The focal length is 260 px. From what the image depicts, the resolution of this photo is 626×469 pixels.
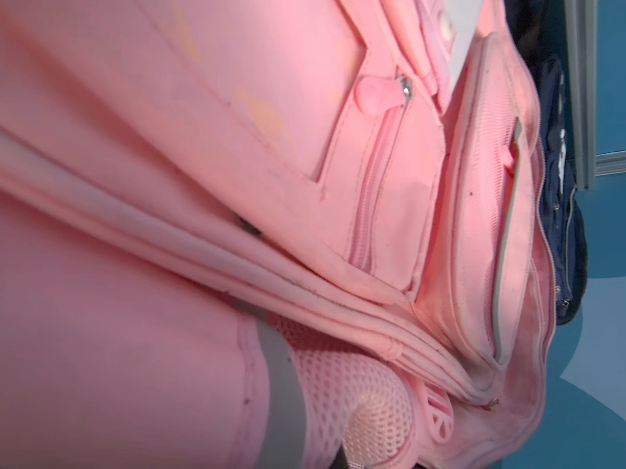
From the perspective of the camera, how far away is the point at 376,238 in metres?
0.114

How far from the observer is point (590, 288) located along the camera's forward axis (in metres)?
0.544

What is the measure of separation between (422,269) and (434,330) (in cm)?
3.8

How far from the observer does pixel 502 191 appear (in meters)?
0.196

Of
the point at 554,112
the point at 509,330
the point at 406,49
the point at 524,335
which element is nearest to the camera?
the point at 406,49

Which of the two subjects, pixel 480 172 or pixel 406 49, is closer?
pixel 406 49

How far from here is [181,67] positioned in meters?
0.065

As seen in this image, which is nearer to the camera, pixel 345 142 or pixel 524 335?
pixel 345 142

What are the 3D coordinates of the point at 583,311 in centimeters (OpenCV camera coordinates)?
(56.3, 15.0, 53.9)

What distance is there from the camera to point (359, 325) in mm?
105

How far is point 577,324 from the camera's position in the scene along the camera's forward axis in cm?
53.6

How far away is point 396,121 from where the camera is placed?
0.403 feet

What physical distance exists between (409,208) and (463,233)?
0.045m

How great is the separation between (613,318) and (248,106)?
2.541 ft

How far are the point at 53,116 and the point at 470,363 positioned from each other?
0.220 metres

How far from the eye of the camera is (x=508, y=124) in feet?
0.661

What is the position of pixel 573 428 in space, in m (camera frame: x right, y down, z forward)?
(0.497, 0.347, 0.488)
